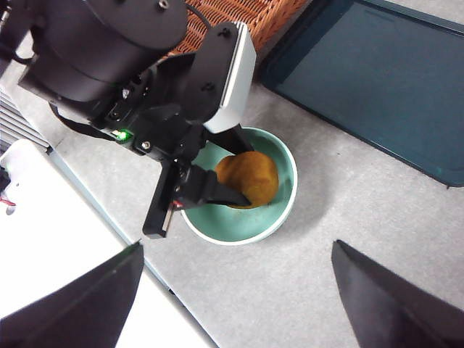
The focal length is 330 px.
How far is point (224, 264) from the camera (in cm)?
34.3
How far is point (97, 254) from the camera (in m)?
0.40
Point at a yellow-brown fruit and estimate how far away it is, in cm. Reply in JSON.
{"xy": [248, 179], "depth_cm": 29.0}
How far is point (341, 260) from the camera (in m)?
0.11
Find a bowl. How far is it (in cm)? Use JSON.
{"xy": [284, 206], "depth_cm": 30.4}
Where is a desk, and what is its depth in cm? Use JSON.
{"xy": [347, 210], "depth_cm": 32.2}
